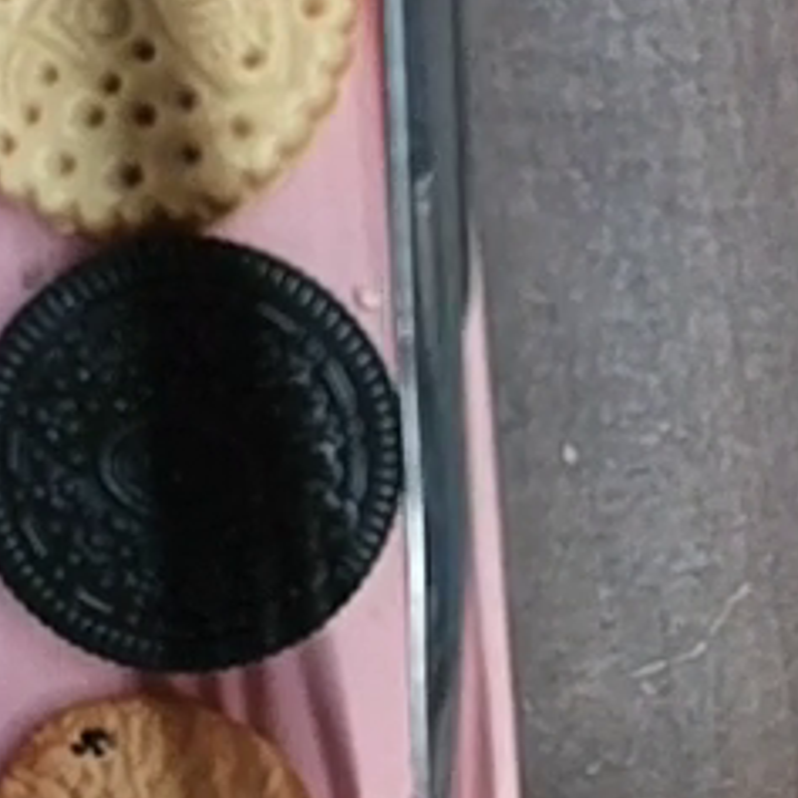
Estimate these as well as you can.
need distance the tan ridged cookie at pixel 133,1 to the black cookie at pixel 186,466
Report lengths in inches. The distance is about 1.9in.
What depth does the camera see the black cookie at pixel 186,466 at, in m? Close to 0.114m.
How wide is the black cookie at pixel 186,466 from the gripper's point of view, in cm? Close to 4.5cm.
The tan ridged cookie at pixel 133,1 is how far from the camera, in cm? Maybe 10.8cm.
